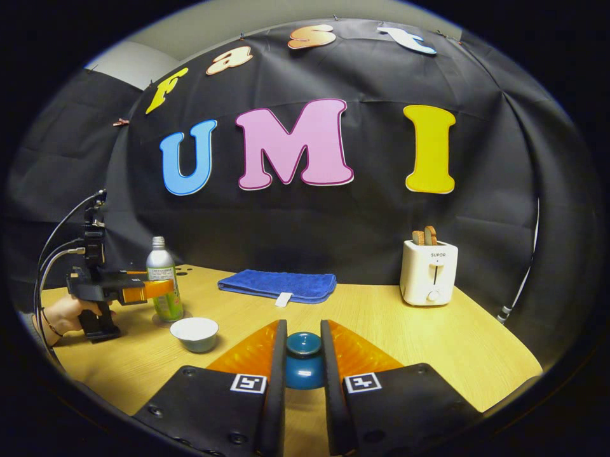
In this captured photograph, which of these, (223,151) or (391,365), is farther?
(223,151)

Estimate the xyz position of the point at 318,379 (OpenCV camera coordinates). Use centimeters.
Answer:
(0.7, 9.3, 8.2)

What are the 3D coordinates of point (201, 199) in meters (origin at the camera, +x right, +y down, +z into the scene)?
(-0.420, -0.135, 0.746)

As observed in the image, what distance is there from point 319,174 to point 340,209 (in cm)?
13.4

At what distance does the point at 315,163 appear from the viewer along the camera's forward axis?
586 mm

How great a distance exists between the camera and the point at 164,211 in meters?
0.814

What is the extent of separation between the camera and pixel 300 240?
67.5 centimetres

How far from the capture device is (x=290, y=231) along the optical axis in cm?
67.6

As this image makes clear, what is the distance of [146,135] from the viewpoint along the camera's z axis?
30.59 inches

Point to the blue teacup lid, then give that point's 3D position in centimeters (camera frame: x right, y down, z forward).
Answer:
[304,361], at (0.0, 8.7, 9.4)

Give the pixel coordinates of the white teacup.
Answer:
(194, 334)

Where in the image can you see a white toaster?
[429, 272]

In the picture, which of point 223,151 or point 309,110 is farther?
point 223,151

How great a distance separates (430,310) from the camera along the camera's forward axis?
37.2cm

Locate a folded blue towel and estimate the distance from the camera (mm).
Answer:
(277, 285), 619 mm

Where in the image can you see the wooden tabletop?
(454,355)

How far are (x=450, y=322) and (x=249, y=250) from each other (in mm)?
689

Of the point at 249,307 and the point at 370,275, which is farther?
the point at 370,275

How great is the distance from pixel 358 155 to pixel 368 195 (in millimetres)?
134

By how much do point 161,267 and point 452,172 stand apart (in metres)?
0.756

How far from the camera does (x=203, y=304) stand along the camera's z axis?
0.479 metres

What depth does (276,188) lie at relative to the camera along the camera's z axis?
651mm
